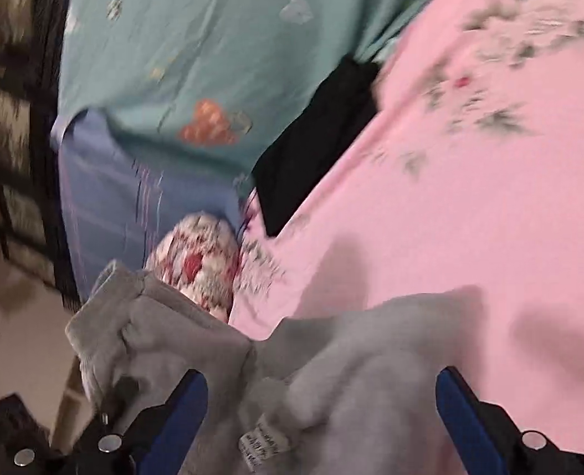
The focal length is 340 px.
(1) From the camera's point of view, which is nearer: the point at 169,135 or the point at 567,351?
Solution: point at 567,351
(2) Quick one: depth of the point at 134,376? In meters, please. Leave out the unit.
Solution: 0.185
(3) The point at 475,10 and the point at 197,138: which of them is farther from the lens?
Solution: point at 197,138
